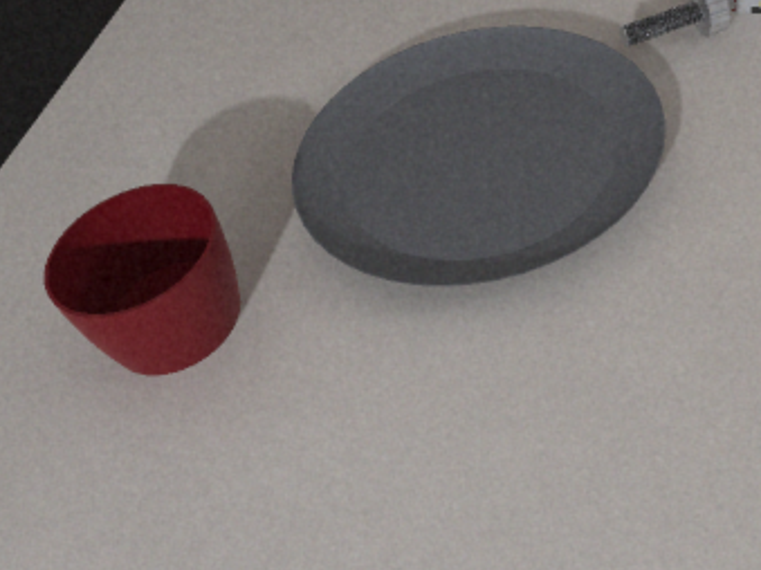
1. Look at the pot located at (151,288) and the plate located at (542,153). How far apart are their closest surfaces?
5 cm
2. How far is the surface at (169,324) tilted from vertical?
6°
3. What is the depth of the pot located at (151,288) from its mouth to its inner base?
6 cm
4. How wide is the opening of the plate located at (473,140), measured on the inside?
24 cm
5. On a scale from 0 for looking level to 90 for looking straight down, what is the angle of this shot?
47°
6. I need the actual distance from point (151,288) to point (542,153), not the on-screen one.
26 cm
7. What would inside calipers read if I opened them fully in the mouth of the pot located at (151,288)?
10 cm
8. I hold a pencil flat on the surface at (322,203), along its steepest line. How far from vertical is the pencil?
68°
